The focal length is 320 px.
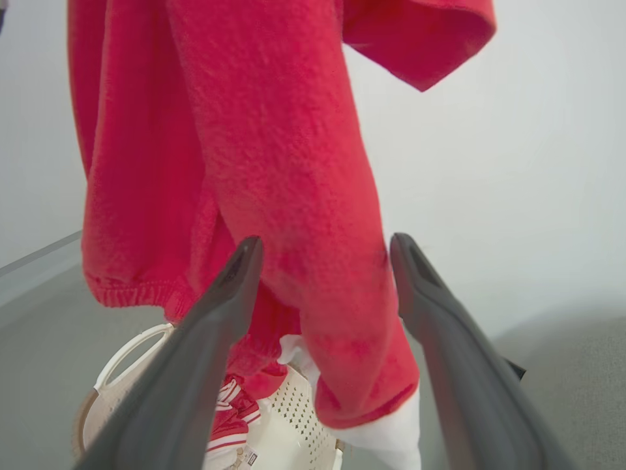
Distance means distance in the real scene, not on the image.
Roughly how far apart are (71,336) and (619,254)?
906 millimetres

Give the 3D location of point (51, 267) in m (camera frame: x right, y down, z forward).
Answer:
(-0.554, 0.069, 0.664)

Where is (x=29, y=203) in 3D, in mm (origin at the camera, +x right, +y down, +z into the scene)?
(-515, -58, 565)

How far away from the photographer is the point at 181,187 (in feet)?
0.466

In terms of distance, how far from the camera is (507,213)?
1.593ft

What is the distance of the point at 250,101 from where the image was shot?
9.7 cm

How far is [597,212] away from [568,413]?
0.257 meters

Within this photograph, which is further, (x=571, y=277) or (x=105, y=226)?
(x=571, y=277)

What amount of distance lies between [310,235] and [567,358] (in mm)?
514

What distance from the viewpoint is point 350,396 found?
0.118 meters

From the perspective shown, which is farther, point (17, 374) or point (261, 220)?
point (17, 374)

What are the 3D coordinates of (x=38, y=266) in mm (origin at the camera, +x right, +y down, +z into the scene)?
(-564, 65, 639)

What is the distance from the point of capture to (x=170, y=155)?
13.6 cm

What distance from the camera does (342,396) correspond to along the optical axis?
0.119m

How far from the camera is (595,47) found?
1.104 feet

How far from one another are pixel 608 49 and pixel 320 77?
0.427 metres

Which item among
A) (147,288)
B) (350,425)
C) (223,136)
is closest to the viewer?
(223,136)

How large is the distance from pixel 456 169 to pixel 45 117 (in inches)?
26.95

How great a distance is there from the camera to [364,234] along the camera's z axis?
0.107m

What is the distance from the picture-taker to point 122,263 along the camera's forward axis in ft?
0.470

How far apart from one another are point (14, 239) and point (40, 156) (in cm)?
16.4

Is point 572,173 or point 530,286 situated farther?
point 530,286

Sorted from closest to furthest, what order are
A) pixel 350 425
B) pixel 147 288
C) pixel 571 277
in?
1. pixel 350 425
2. pixel 147 288
3. pixel 571 277
